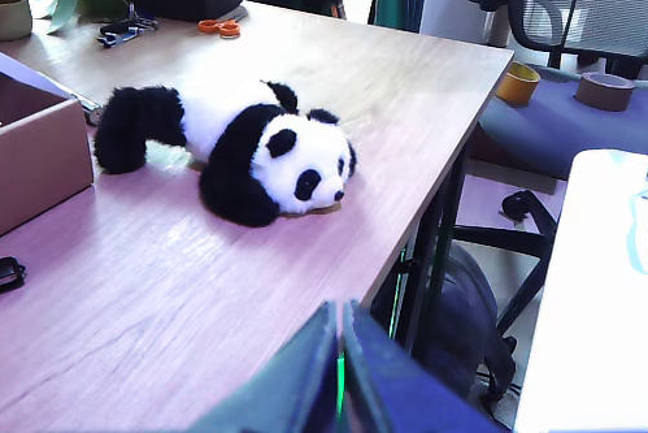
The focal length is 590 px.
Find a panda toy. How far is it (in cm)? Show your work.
Pixel: (274, 160)
Edge pixels: (112, 95), (344, 187)
Size in pixels = sqrt((344 - 112)^2 + (187 - 95)^2) = 250 px
True size: about 18.3 cm
Depth = focal length * true size / size in pixels = 590 * 18.3 / 250 = 43.2 cm
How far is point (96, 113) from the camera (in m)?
0.51
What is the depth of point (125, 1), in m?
0.74
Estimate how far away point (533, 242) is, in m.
1.36
